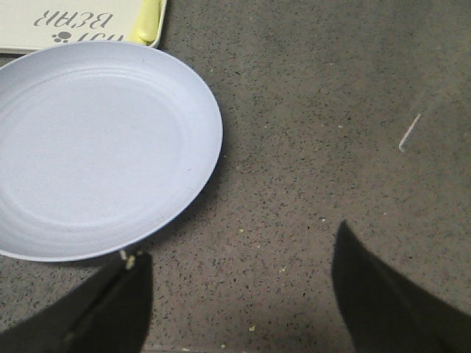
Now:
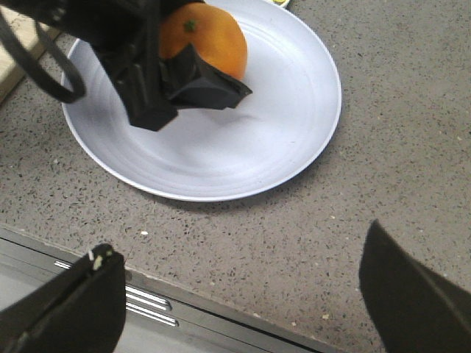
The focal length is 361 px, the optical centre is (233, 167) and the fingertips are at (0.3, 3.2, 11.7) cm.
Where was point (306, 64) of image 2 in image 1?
[186, 93]
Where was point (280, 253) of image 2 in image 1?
[197, 280]
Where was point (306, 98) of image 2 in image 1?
[193, 125]
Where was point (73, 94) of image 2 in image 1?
out of view
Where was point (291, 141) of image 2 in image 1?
[187, 169]
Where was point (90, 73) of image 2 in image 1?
out of view
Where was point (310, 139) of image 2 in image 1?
[203, 162]
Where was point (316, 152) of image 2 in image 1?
[209, 173]
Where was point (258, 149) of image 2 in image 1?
[157, 186]
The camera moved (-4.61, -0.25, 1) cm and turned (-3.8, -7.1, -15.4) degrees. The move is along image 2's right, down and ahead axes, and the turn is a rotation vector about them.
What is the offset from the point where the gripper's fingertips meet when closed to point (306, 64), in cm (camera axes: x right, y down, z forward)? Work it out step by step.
Same point in image 1: (186, 93)
Lens distortion: small
With the camera's turn undone = (186, 93) rotated by (3.8, 7.1, 15.4) degrees = (255, 64)
Disparity in x = 255 - 306 = -51 px
Pixels from centre = 255 - 233 = 22 px
Depth = (focal length * move right - pixels from centre * move ahead) / disparity = (361 * (-4.61) - 22 * 1) / (-51) = (-1664.21 - 22) / (-51) = -1686.21 / (-51) = 33.1 cm
Right of the camera = (x - centre x) * depth / focal length = (306 - 233) * 33.1 / 361 = 6.7 cm
Down from the camera = (y - centre y) * depth / focal length = (64 - 167) * 33.1 / 361 = -9.4 cm
From the fingertips = (right, down, depth) - fingertips = (6.7, -9.4, 33.1) - (0.3, 3.2, 11.7) = (6.4, -12.6, 21.4) cm
If I closed now, would that point be between the fingertips? no
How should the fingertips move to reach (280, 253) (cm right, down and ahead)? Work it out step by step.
Same point in image 1: (197, 280)
Lens distortion: small
With the camera's turn undone = (197, 280) rotated by (3.8, 7.1, 15.4) degrees = (217, 246)
Disparity in x = 217 - 280 = -63 px
Pixels from centre = 217 - 233 = -16 px
Depth = (focal length * move right - pixels from centre * move ahead) / disparity = (361 * (-4.61) - (-16) * 1) / (-63) = (-1664.21 - (-16)) / (-63) = -1648.21 / (-63) = 26.2 cm
Right of the camera = (x - centre x) * depth / focal length = (280 - 233) * 26.2 / 361 = 3.4 cm
Down from the camera = (y - centre y) * depth / focal length = (253 - 167) * 26.2 / 361 = 6.2 cm
From the fingertips = (right, down, depth) - fingertips = (3.4, 6.2, 26.2) - (0.3, 3.2, 11.7) = (3.1, 3.0, 14.5) cm
If I closed now, would that point be between the fingertips? no
